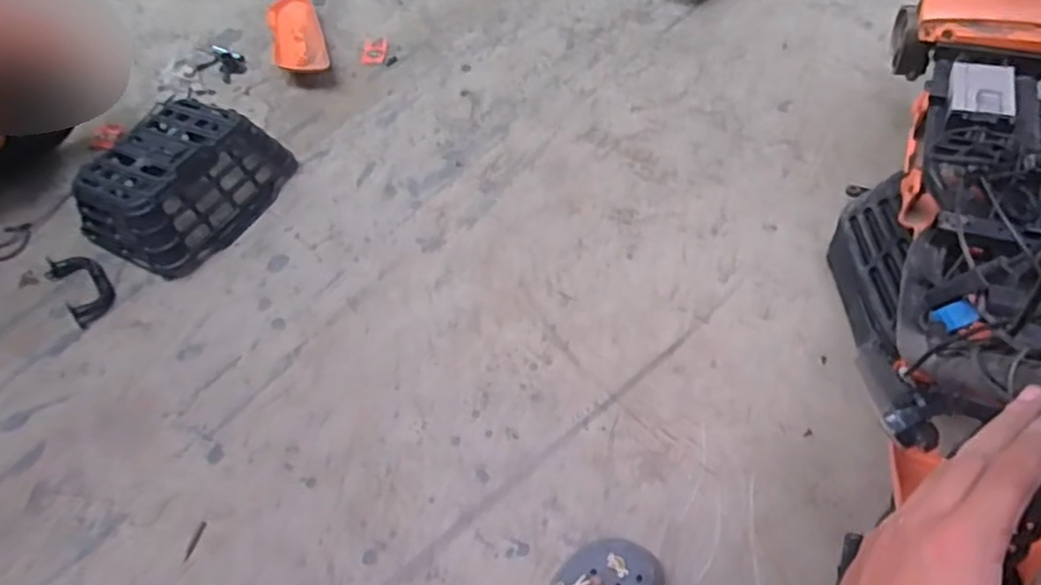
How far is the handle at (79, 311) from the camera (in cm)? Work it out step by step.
Edges: (48, 259), (90, 326)
True size ≈ 12.7 cm
Size in the image = sqrt((90 - 48)^2 + (326 - 259)^2) = 79 px
Focal length ≈ 650 px
Depth = focal length * true size / size in the image = 650 * 12.7 / 79 = 104.5 cm
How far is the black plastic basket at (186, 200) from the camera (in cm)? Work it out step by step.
Edges: (110, 252), (245, 117)
True size ≈ 32.9 cm
Size in the image = sqrt((245 - 110)^2 + (252 - 117)^2) = 191 px
Depth = focal length * true size / size in the image = 650 * 32.9 / 191 = 112.0 cm
